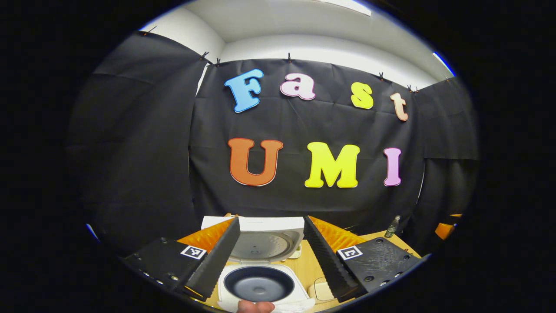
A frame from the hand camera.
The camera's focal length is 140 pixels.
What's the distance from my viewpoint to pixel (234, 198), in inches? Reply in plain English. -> From where the picture was taken, pixel (234, 198) is about 29.5 in away.
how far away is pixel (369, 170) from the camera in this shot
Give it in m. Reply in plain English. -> The distance between the lens and pixel (369, 170) is 0.724 m.
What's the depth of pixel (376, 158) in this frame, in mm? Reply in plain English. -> Measured from the camera, pixel (376, 158) is 718 mm away.
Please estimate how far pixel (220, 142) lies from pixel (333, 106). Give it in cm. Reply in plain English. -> distance from pixel (220, 142) to pixel (333, 106) is roughly 75.1 cm
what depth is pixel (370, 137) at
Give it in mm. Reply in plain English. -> Seen from the camera, pixel (370, 137) lies at a depth of 742 mm.
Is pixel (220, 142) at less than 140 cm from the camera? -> Yes.
